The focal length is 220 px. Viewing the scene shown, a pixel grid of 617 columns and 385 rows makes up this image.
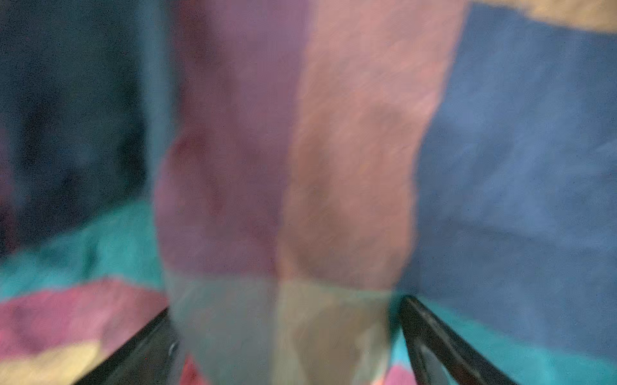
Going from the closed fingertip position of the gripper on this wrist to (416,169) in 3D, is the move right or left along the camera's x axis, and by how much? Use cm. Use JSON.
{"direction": "right", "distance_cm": 4.9}

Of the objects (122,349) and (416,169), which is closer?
(122,349)

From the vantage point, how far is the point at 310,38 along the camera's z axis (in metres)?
0.082

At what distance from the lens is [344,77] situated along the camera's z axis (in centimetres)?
8.4

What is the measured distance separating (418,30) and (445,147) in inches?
1.68

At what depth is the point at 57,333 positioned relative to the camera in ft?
0.327

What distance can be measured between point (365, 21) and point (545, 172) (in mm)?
88

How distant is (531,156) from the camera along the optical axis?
83 mm

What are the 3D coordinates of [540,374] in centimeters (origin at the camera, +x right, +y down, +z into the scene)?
(9.9, 7.1, 8.7)

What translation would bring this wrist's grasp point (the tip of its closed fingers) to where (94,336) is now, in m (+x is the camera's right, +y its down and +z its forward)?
(-0.092, 0.014, 0.005)

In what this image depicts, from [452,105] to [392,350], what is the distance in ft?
0.321

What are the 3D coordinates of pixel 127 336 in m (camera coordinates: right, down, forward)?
(-0.076, 0.063, 0.097)

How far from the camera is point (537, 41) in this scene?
0.079m

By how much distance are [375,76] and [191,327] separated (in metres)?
0.114

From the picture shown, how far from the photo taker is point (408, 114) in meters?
0.085

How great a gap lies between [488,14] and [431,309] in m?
0.110

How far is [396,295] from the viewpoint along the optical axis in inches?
3.61

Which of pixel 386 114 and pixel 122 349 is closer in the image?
pixel 122 349

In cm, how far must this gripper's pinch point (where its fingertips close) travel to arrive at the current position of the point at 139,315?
6.9

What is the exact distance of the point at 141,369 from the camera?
6.3 cm

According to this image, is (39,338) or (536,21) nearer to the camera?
(536,21)

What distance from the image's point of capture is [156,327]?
0.242ft

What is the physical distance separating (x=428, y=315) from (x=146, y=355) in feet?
0.323

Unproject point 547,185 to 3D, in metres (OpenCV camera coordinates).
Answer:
(0.097, 0.000, 0.083)
